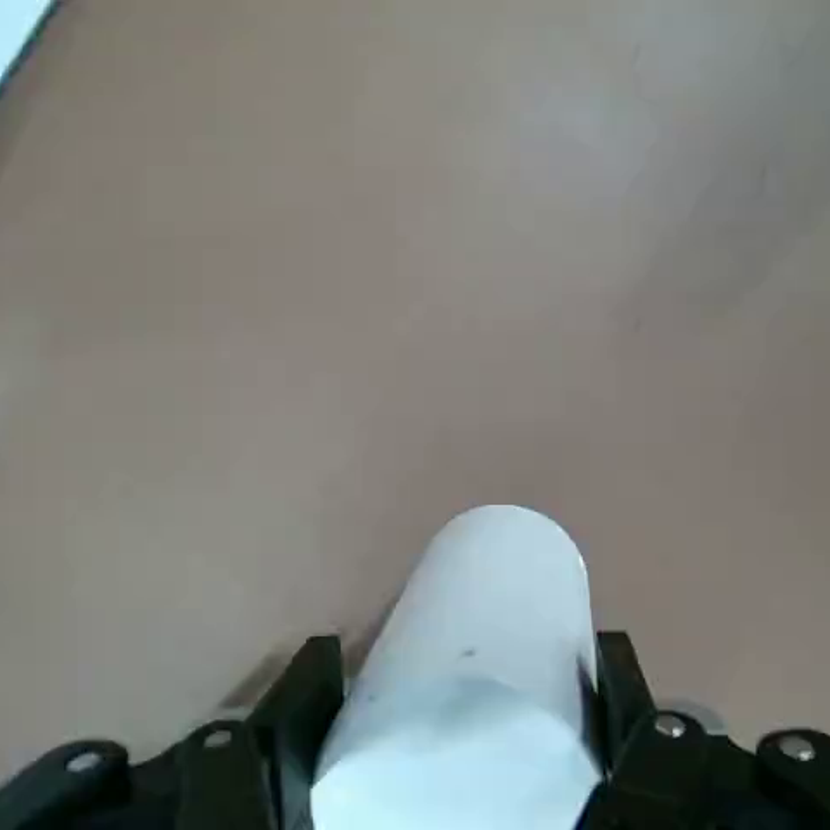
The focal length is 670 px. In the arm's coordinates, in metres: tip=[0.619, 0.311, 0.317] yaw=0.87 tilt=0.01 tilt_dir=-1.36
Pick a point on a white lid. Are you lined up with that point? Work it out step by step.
White lid: pixel (481, 657)
Spot straight below the gripper: (472, 652)
Gap right in the image ≈ 0.003 m
Gap up in the image ≈ 0.016 m
Image right, in the arm's axes = (cos(yaw), sin(yaw)) = (cos(0.87), sin(0.87)) = (0.645, 0.764)
Image up, in the arm's axes = (-sin(yaw), cos(yaw)) = (-0.764, 0.645)
Move = gap right × image right + gap up × image up = 0.003 × (0.645, 0.764) + 0.016 × (-0.764, 0.645) = (-0.010, 0.013) m
Goal = tip + move = (0.619, 0.311) + (-0.010, 0.013) = (0.609, 0.324) m
Distance to move = √((-0.010)² + 0.013²) = 0.016 m
Lined up (within 0.02 m)? 0.016 < 0.02, so yes
